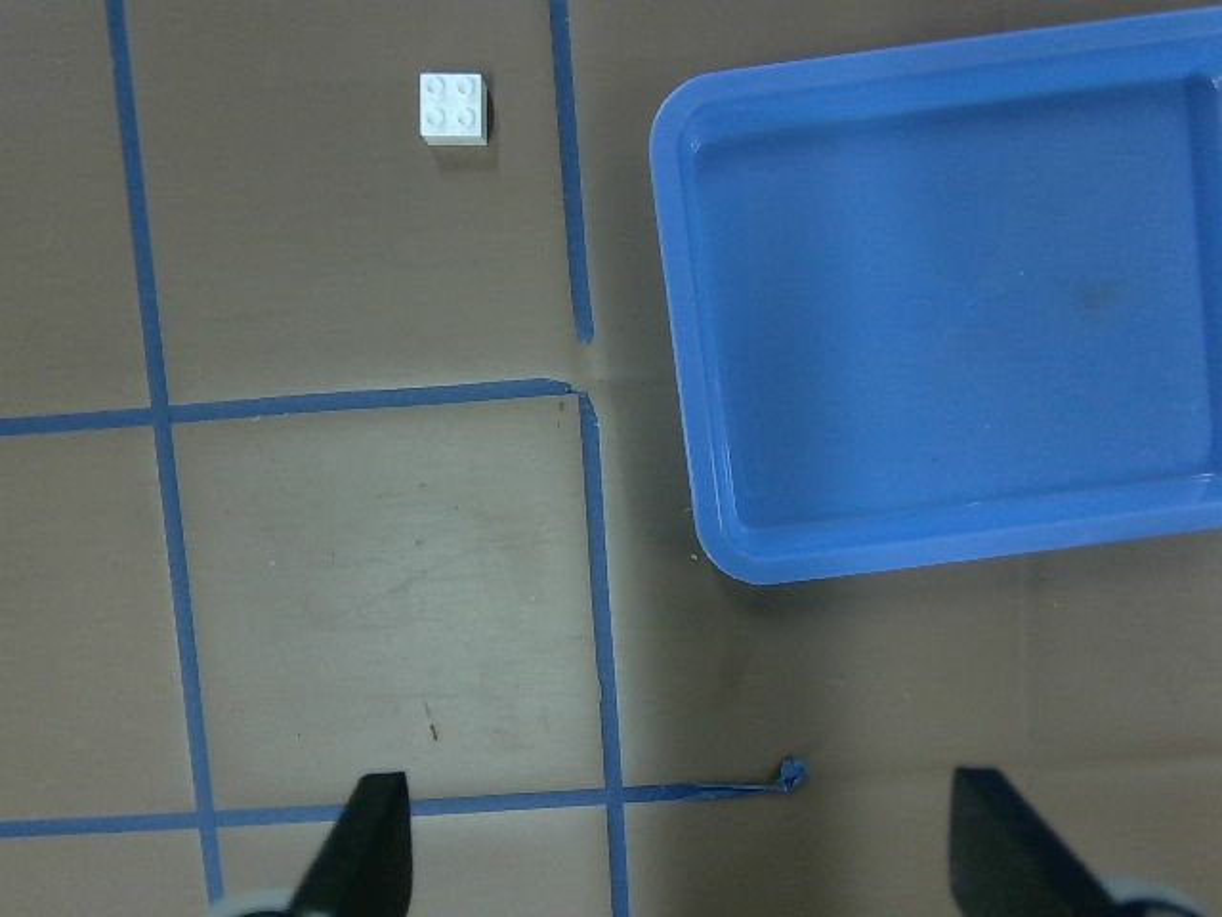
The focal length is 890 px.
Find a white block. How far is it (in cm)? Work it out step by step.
Position in the image: (451, 96)
Edges: (453, 73), (453, 144)
Apparent size = 144 - 73 = 71 px
Real size ~ 3.6 cm
Depth = focal length * real size / apparent size = 890 * 3.6 / 71 = 45.1 cm
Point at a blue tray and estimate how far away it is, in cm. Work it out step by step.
Position in the image: (944, 253)
Edges: (930, 43), (994, 555)
Apparent size = sqrt((994 - 930)**2 + (555 - 43)**2) = 516 px
Real size ~ 26.5 cm
Depth = focal length * real size / apparent size = 890 * 26.5 / 516 = 45.7 cm
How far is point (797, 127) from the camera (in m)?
0.480
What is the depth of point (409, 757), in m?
0.517
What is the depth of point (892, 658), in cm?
50.8
